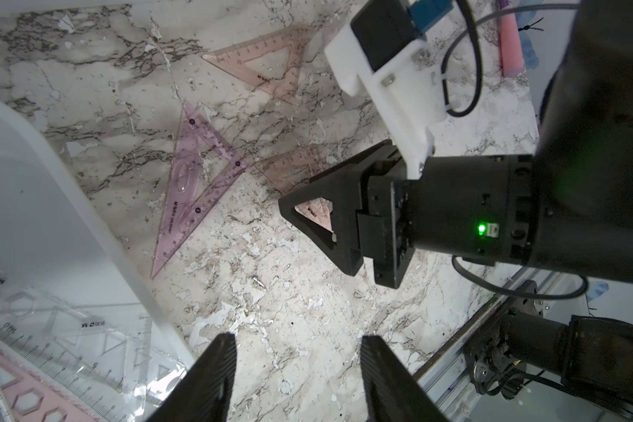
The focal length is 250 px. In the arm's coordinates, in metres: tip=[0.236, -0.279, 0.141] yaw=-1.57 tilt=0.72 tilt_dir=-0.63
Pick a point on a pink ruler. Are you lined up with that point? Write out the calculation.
Pink ruler: pixel (280, 167)
Going straight down, the gripper lands at: (228, 283)
Offset right in the image ≈ 0.047 m
Offset up in the image ≈ 0.098 m
Image right, in the arm's axes = (cos(yaw), sin(yaw)) = (cos(-1.57), sin(-1.57)) = (0.001, -1.000)
Image up, in the arm's axes = (-sin(yaw), cos(yaw)) = (1.000, 0.001)
Move = offset right · image right + offset up · image up = 0.047 · (0.001, -1.000) + 0.098 · (1.000, 0.001) = (0.098, -0.047) m
Goal = tip + move = (0.236, -0.279) + (0.098, -0.047) = (0.334, -0.326) m
Length of the move = √(0.098² + (-0.047)²) = 0.109 m
Lined up (within 0.02 m)? 0.109 ≥ 0.02, so no
